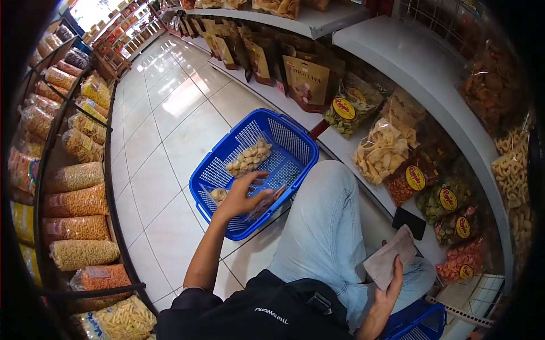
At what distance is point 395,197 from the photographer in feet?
1.63

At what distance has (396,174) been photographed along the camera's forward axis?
47.9 centimetres

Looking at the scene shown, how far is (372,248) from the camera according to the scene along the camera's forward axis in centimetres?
55.2

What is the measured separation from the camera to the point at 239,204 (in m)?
0.43

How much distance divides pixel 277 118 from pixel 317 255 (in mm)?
442

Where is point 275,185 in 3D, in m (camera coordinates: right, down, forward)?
(0.001, 0.067, 0.722)

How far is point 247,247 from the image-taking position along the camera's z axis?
666mm

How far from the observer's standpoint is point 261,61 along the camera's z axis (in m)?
0.63

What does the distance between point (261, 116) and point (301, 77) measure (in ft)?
0.67

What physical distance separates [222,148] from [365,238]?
0.64 m

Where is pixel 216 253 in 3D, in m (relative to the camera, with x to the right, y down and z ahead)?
(-0.152, 0.217, 0.394)

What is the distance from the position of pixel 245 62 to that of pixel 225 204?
673 millimetres

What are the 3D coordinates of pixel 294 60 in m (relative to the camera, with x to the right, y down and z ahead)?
(0.066, -0.374, 0.512)

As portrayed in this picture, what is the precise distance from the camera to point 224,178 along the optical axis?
68.0 centimetres

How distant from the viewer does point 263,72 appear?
0.68 m

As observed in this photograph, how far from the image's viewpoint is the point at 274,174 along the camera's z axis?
0.73 meters

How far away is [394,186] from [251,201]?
471mm
